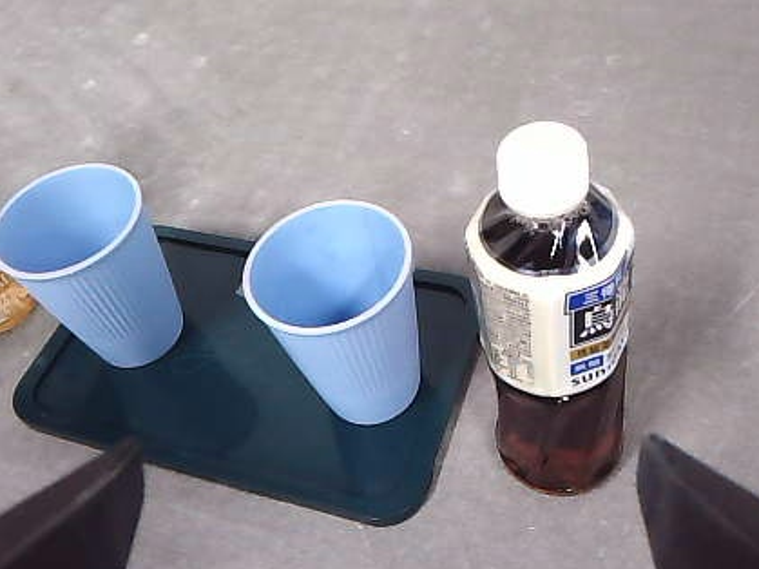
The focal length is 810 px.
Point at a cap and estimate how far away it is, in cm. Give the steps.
Pixel: (542, 158)
Edges: (542, 122), (542, 218)
Apparent span = 218 - 122 = 96 px
True span: about 3.3 cm
Depth = focal length * true span / apparent span = 810 * 3.3 / 96 = 27.8 cm
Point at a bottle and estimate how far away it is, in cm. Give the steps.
Pixel: (549, 236)
Edges: (477, 308), (629, 308)
Apparent span = 629 - 477 = 152 px
True span: about 5.8 cm
Depth = focal length * true span / apparent span = 810 * 5.8 / 152 = 30.9 cm
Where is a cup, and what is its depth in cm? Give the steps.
Pixel: (75, 236)
Edges: (26, 187), (181, 325)
Apparent span = sqrt((181 - 26)^2 + (325 - 187)^2) = 208 px
True span: about 11.9 cm
Depth = focal length * true span / apparent span = 810 * 11.9 / 208 = 46.3 cm
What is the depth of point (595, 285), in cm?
28.8
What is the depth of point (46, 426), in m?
0.482
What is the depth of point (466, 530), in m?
0.410
